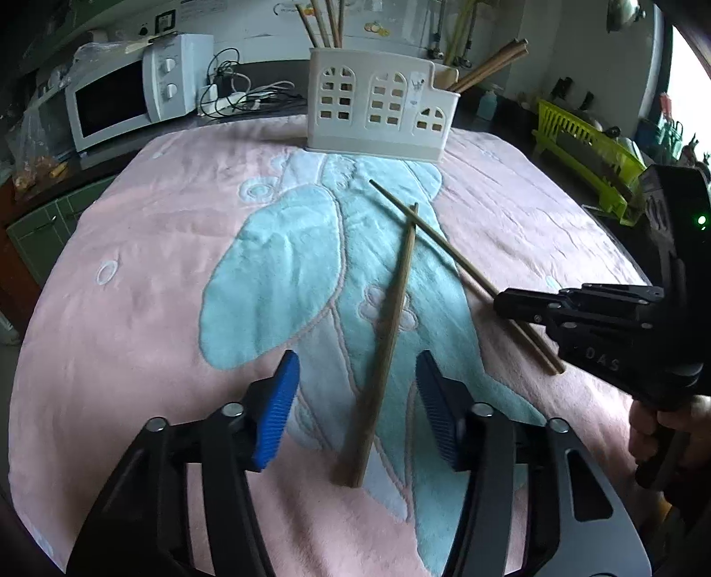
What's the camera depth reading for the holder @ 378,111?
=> About 0.288 meters.
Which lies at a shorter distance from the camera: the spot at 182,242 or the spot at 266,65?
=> The spot at 182,242.
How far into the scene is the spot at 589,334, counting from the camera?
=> About 0.096 meters.
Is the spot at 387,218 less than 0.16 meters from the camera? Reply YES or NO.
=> NO.
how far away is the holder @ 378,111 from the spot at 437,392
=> About 0.323 meters.
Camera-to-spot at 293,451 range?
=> About 0.110 meters.
